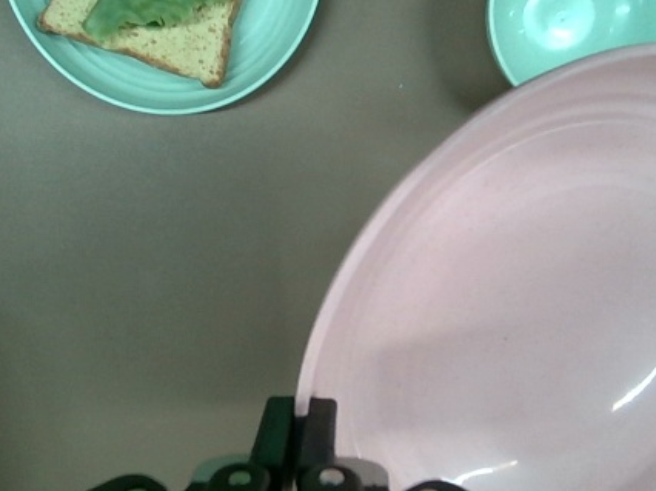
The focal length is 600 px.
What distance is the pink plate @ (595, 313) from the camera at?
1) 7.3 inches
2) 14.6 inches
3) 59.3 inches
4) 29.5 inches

1)

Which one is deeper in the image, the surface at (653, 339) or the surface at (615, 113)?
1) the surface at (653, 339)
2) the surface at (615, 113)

1)

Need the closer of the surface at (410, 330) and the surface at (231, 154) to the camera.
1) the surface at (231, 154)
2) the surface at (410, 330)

2)

